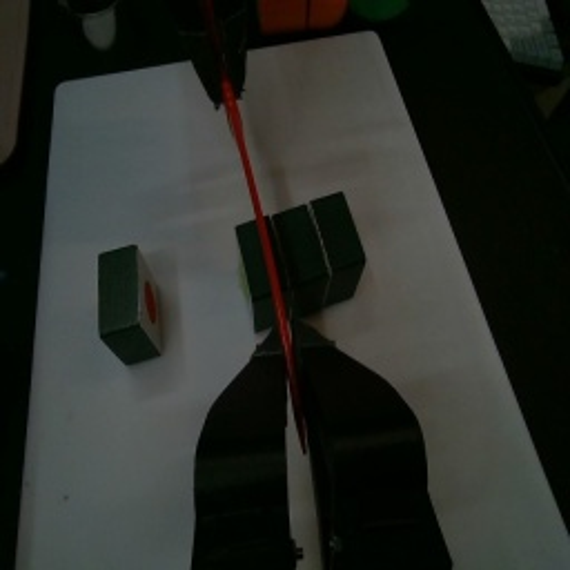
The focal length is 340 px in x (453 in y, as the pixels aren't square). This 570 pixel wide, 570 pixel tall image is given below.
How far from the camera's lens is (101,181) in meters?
0.25

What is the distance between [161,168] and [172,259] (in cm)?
5.9

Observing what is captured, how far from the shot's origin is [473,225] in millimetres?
239

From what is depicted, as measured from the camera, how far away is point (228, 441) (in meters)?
0.07

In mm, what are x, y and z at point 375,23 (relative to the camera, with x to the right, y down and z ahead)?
(80, -180, 305)

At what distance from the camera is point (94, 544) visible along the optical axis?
0.18 metres

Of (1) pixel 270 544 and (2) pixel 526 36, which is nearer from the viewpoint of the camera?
(1) pixel 270 544

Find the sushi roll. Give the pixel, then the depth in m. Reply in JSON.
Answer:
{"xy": [317, 248], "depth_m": 0.181}

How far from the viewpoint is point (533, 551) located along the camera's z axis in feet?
0.58

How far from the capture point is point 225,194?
0.798ft

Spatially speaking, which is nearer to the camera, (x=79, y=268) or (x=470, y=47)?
(x=79, y=268)

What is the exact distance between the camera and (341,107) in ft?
0.89

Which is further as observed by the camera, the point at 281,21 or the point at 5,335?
the point at 281,21

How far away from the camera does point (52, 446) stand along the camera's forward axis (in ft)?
0.63

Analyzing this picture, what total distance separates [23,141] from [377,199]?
0.881ft

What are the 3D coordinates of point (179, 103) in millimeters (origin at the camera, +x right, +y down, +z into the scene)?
(-84, -111, 269)

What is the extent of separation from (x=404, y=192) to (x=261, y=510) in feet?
0.70
